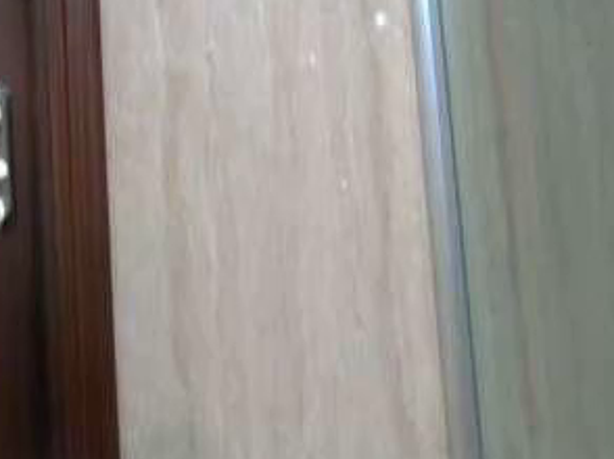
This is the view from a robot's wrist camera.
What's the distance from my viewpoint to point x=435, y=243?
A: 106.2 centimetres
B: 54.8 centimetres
A

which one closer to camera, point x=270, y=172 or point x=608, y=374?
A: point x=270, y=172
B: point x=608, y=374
B

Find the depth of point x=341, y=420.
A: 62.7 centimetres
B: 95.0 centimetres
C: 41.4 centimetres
B

